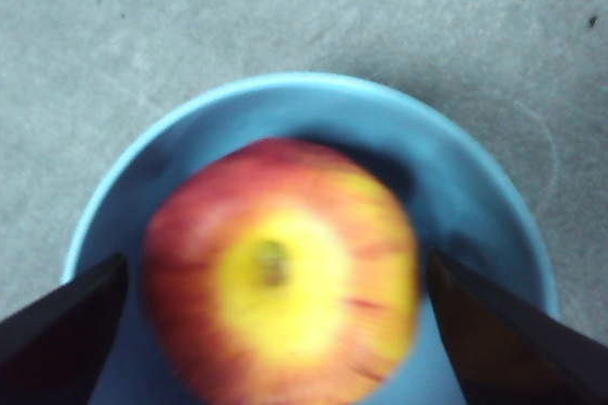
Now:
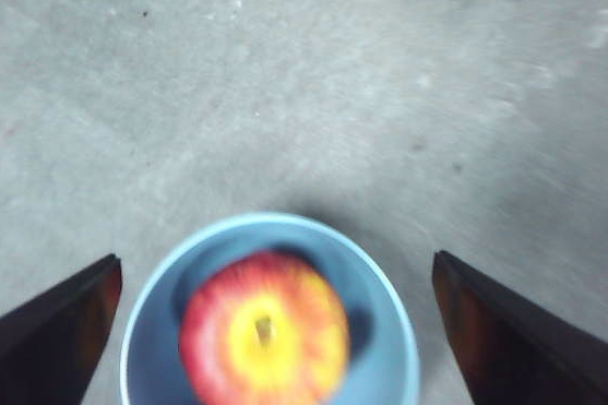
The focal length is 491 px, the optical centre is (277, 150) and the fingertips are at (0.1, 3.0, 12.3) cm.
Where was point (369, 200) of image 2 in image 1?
[451, 70]
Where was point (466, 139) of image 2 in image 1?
out of view
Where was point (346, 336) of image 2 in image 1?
[416, 270]
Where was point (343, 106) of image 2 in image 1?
out of view
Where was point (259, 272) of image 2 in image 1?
[269, 169]
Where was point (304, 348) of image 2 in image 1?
[342, 296]
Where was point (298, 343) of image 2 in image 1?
[332, 288]
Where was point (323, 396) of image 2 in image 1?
[382, 372]
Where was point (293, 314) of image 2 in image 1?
[323, 241]
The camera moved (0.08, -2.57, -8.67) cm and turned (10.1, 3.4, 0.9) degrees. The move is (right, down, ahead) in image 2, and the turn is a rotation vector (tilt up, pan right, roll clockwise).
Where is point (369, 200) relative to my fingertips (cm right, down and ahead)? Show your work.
In image 1: (451, 70)
Lens distortion: small
Without the rotation = (451, 70) rotated by (-10.1, -3.4, -0.9) degrees = (416, 156)
Parallax in x = 416 - 369 = 47 px
Pixels from centre = 416 - 277 = 139 px
Depth = (focal length * move right - pixels from centre * move ahead) / parallax = (491 * 0.08 - 139 * (-8.67)) / 47 = (39.28 - (-1205.13)) / 47 = 1244.41 / 47 = 26.5 cm
Right of the camera = (x - centre x) * depth / focal length = (369 - 277) * 26.5 / 491 = 5.0 cm
Down from the camera = (y - centre y) * depth / focal length = (200 - 150) * 26.5 / 491 = 2.7 cm
Offset = (right, down, depth) - fingertips = (5.0, 2.7, 26.5) - (0.1, 3.0, 12.3) = (4.9, -0.3, 14.2) cm
Would closing now pinch that exact spot? no
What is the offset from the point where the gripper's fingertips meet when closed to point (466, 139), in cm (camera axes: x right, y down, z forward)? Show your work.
In image 1: out of view, so can't triangulate
Depth by eye: about 27.9 cm
Right of the camera = (x - centre x) * depth / focal length = (466 - 277) * 27.9 / 491 = 10.7 cm
Down from the camera = (y - centre y) * depth / focal length = (139 - 150) * 27.9 / 491 = -0.6 cm
Offset = (right, down, depth) - fingertips = (10.7, -0.6, 27.9) - (0.1, 3.0, 12.3) = (10.6, -3.6, 15.6) cm
Would closing now pinch that exact spot? no
